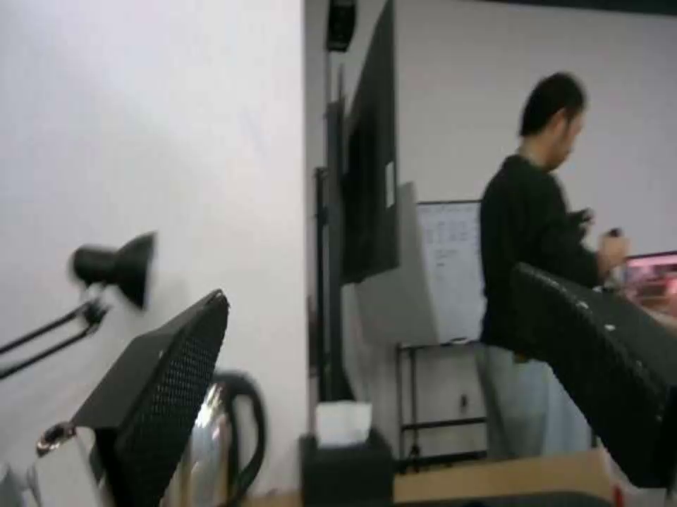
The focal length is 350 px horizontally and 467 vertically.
depth of the spot at pixel (23, 23)
I need it in centimeters. A rough figure will do. Answer in JSON.
Answer: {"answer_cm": 78}
Is the spot at pixel (438, 139) farther from the camera than the spot at pixel (556, 396), or is it the other way around? Answer in JSON.
Answer: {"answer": "spot at pixel (438, 139)"}
From this vantage point, how far off is the spot at pixel (285, 288) in centimeters? A rough figure will do. Answer in JSON.
Answer: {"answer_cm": 84}
Estimate how far the spot at pixel (427, 139) lies from the spot at pixel (285, 288) in the physical scene. I need it in centimeters. A rough figure will do. Answer in JSON.
Answer: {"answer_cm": 264}
I'd like to know the distance between the spot at pixel (438, 139) and the spot at pixel (556, 396). I need it in centimeters. A rough figure will do. Answer in JSON.
Answer: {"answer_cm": 234}
